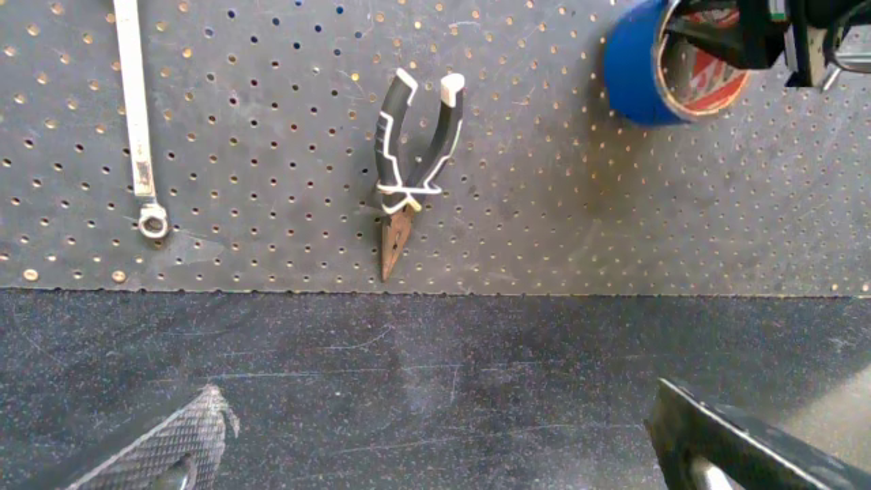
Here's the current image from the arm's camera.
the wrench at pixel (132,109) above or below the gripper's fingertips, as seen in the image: Above
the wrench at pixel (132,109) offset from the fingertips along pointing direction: 20.0 cm
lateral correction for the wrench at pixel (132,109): Left 19.6 cm
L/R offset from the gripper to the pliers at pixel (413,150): Left 2.6 cm
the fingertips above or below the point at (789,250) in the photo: Below
